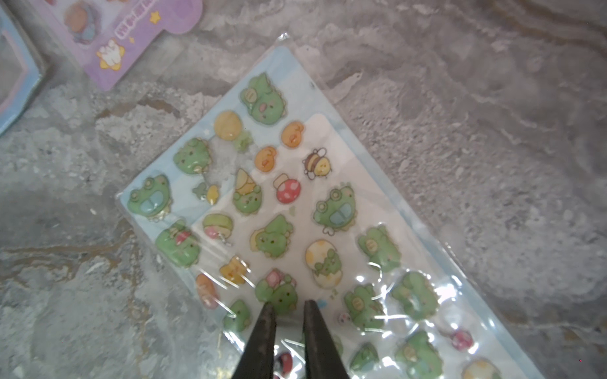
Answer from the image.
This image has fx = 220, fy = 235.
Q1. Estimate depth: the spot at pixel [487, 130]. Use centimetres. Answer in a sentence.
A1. Along the camera's viewing axis, the spot at pixel [487, 130] is 9.6 cm out.

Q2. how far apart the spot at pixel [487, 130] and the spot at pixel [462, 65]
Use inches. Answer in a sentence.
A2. The 3D distance between the spot at pixel [487, 130] and the spot at pixel [462, 65] comes to 1.1 in.

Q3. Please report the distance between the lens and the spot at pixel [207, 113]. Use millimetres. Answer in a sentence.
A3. The range from the camera to the spot at pixel [207, 113] is 98 mm.

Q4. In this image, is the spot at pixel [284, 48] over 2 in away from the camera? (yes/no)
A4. Yes

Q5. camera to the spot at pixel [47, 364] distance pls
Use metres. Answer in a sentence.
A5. The distance from the camera to the spot at pixel [47, 364] is 0.105 m.

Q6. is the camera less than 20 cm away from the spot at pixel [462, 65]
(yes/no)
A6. Yes

